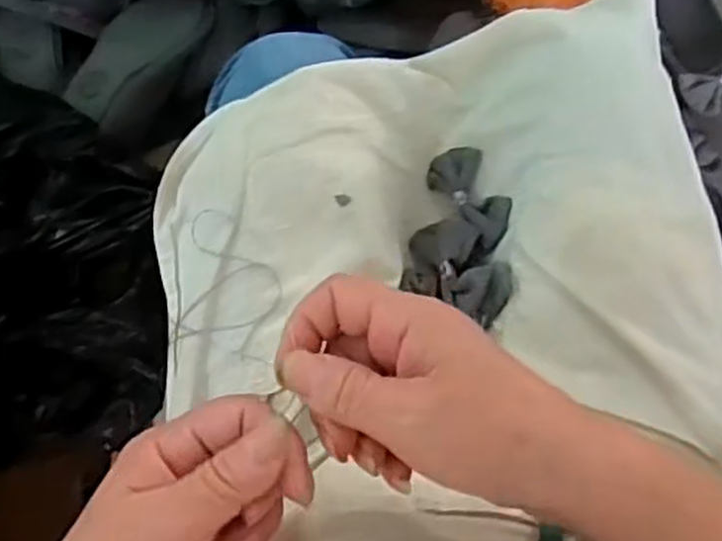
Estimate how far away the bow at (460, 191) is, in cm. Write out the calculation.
Endpoints: (435, 157), (504, 235)
Physical size ≈ 7.1 cm
Apparent size = √((504 - 435)² + (235 - 157)²) = 104 px
Focal length ≈ 790 px
Distance = focal length · physical size / apparent size = 790 · 7.1 / 104 = 53.9 cm
